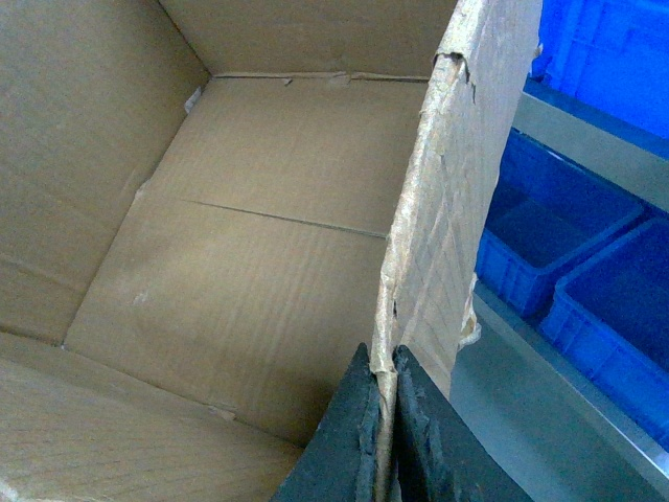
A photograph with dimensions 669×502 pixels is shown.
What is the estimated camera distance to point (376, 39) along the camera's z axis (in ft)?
1.053

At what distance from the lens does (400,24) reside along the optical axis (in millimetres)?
300

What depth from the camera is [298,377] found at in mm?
271

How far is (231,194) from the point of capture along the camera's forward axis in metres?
0.348

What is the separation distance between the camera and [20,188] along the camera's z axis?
28.6cm

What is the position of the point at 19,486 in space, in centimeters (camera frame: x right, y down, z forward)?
(-8.5, 6.0, 11.1)

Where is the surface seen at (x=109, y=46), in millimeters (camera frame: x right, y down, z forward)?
(-180, -165, 322)

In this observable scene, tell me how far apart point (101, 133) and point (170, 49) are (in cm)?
10.5

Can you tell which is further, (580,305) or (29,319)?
(580,305)

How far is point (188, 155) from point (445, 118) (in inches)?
13.20

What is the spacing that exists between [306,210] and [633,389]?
0.700 meters

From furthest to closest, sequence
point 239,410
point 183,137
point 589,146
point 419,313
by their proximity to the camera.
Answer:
1. point 589,146
2. point 183,137
3. point 239,410
4. point 419,313

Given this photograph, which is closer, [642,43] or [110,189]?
[110,189]

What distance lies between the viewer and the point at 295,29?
0.336 m

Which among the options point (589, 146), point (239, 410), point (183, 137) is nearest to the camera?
point (239, 410)

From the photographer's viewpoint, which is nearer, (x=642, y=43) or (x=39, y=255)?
(x=39, y=255)

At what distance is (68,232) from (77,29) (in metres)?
0.148

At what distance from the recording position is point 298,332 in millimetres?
282

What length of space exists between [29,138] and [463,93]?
1.002ft

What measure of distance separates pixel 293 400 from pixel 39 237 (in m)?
0.219

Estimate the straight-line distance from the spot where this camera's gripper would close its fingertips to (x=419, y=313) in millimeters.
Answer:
15

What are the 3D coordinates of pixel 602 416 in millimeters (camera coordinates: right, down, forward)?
(472, 285, 756)

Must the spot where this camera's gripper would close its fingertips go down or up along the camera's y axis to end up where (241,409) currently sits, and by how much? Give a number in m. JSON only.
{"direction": "down", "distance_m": 0.075}

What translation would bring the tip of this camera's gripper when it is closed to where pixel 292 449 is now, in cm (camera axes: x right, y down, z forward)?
(-3.7, 8.5, 13.7)

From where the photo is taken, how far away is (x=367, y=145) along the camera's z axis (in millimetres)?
332

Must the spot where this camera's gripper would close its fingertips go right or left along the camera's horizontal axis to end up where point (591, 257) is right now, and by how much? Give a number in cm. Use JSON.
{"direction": "right", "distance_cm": 42.9}

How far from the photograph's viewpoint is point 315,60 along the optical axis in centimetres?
36.2
